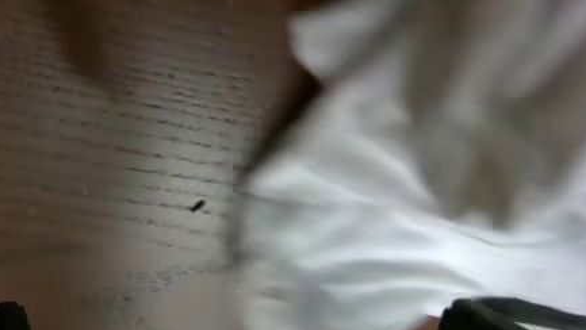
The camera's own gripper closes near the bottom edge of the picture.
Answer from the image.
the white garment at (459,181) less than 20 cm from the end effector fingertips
Yep
